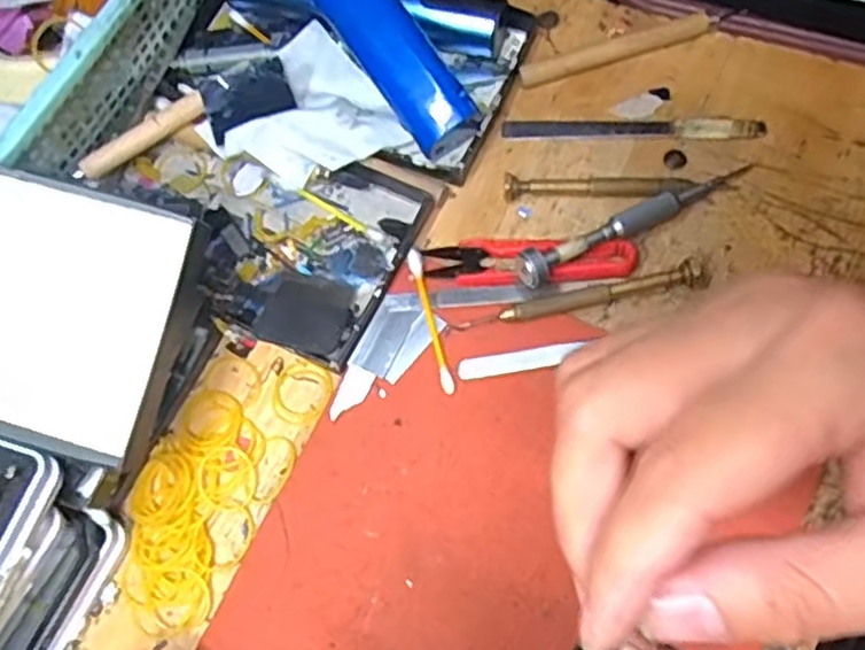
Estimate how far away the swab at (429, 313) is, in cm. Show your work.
Opposite edges: (411, 248), (452, 395)
True span across the view: about 7.1 cm
Apparent span = sqrt((452 - 411)^2 + (395 - 248)^2) = 153 px
Focal length: about 790 px
Distance = focal length * true span / apparent span = 790 * 7.1 / 153 = 36.7 cm
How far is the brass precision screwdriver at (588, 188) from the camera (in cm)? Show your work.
Opposite edges: (503, 187), (691, 187)
True span across the view: about 9.2 cm
Apparent span = 691 - 503 = 188 px
Distance = focal length * true span / apparent span = 790 * 9.2 / 188 = 38.7 cm
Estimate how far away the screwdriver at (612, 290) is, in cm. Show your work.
Opposite edges: (499, 320), (702, 267)
True span across the view: about 9.6 cm
Apparent span = sqrt((702 - 499)^2 + (320 - 267)^2) = 210 px
Distance = focal length * true span / apparent span = 790 * 9.6 / 210 = 36.1 cm
